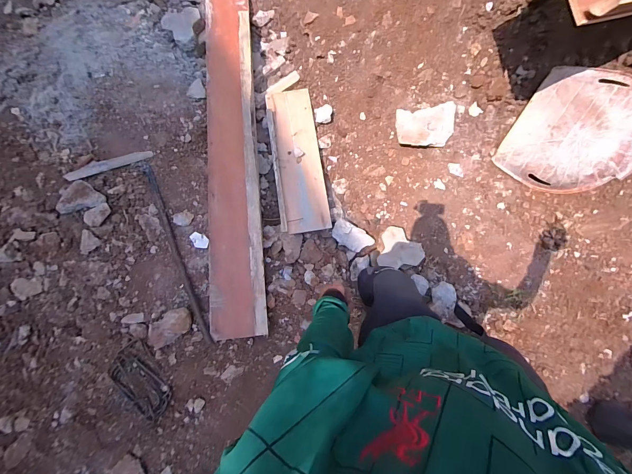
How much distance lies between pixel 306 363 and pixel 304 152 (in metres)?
1.28

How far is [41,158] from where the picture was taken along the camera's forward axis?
52.11 inches

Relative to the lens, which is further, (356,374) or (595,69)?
(595,69)

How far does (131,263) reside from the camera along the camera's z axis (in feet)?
4.16

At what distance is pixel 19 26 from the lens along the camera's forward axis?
5.072 feet

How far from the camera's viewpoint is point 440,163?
1344 millimetres

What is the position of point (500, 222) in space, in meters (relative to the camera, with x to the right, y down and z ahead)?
(0.759, -0.058, 1.248)

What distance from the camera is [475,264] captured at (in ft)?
4.22

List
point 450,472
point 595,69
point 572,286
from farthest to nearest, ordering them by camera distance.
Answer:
point 572,286
point 595,69
point 450,472

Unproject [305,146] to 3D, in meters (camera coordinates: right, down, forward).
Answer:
(-0.052, -0.437, 1.460)

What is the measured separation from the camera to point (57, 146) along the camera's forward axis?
4.404 feet

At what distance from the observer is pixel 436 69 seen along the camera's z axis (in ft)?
4.31

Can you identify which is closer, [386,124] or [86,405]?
[86,405]

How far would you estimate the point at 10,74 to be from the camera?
4.646 feet

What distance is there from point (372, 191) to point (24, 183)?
152.5 centimetres

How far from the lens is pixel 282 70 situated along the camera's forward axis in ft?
5.25

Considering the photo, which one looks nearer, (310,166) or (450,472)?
(450,472)

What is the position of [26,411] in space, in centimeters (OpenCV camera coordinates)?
(-108.9, 65.5, 114.0)

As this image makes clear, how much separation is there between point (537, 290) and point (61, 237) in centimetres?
199.0

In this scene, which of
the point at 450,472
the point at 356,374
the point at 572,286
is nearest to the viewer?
the point at 450,472

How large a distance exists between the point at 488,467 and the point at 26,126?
191.4 centimetres

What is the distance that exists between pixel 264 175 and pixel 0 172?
1152mm

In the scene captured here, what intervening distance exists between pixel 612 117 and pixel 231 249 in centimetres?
141.3
